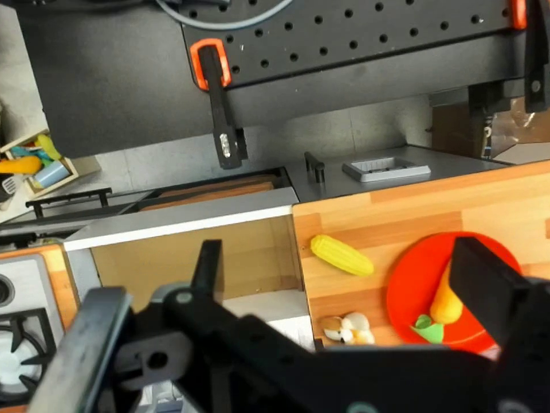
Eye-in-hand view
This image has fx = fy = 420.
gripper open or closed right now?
The gripper looks open.
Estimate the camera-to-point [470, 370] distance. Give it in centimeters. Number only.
8.9
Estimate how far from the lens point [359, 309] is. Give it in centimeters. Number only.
60.2
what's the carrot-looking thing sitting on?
the red plate
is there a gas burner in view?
yes, at the lower left
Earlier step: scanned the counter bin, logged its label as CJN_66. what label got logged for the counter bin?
CJN_66
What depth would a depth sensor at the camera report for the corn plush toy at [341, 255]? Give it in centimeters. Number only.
56.4
